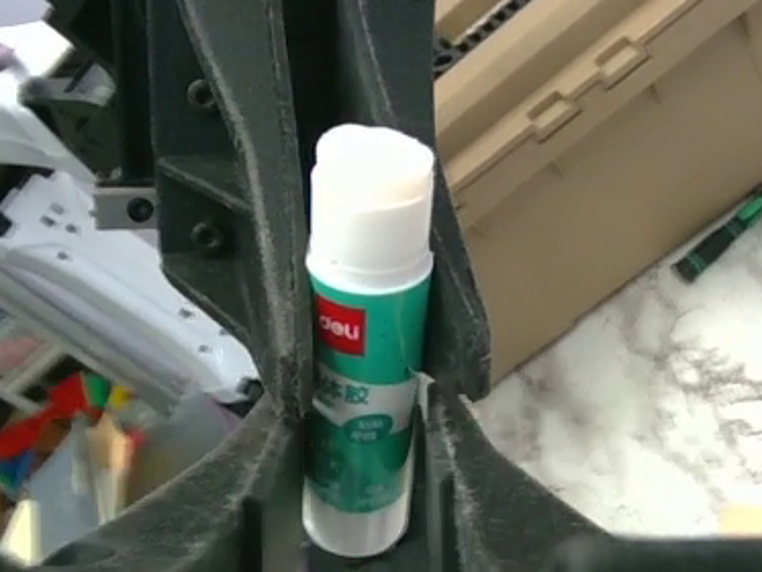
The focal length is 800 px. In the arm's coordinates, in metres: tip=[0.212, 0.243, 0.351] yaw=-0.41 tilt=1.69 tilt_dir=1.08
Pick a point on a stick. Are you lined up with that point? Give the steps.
Stick: at (364, 372)
Spot straight below the gripper: (375, 398)
Offset right in the image ≈ 0.013 m
Offset up in the image ≈ -0.015 m, ignoring height (the point only appears above the landing spot because of the viewpoint)
Image right, in the arm's axes = (cos(yaw), sin(yaw)) = (cos(-0.41), sin(-0.41)) = (0.917, -0.399)
Image up, in the arm's axes = (-sin(yaw), cos(yaw)) = (0.399, 0.917)
Move = offset right × image right + offset up × image up = 0.013 × (0.917, -0.399) + (-0.015) × (0.399, 0.917) = (0.006, -0.019) m
Target = tip + move = (0.212, 0.243) + (0.006, -0.019) = (0.218, 0.224) m
Length of the move = √(0.006² + (-0.019)²) = 0.01992 m
Lined up (within 0.02 m)? 0.01992 < 0.02, so yes
